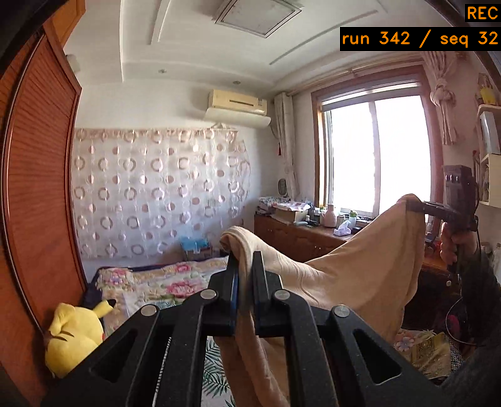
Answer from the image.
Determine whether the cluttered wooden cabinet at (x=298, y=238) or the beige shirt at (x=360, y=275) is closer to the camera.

beige shirt

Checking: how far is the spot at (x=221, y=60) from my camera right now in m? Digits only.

1.63

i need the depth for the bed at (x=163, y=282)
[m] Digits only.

1.27

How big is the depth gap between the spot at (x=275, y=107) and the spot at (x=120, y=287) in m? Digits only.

1.38

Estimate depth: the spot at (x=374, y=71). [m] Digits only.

1.25

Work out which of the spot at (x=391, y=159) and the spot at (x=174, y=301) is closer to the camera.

spot at (x=174, y=301)

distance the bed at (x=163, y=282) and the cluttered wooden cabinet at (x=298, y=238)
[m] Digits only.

1.39

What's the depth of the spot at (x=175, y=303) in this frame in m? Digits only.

1.03

